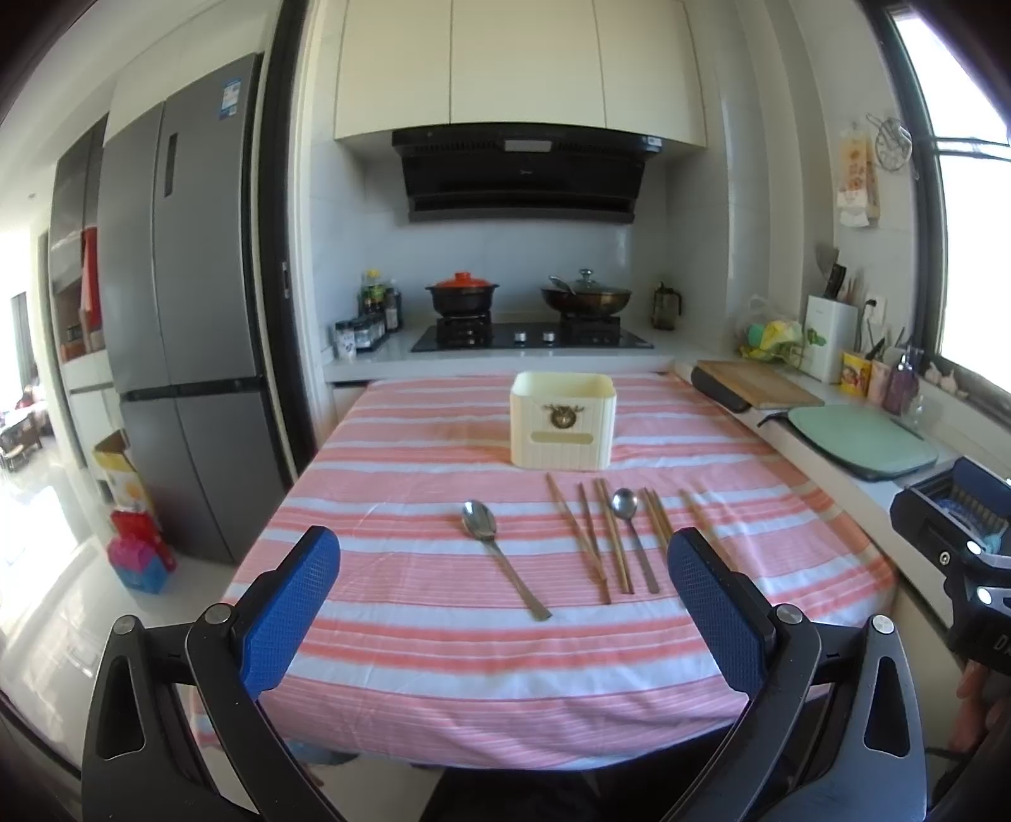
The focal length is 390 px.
### To back away from the grey fridge at <184, 343>, should the gripper move toward the right or left side of the image?
right

### Suppose the grey fridge at <184, 343> gets flicked horizontally so it leaves the picture as soon as possible. Does it go right or left?
left

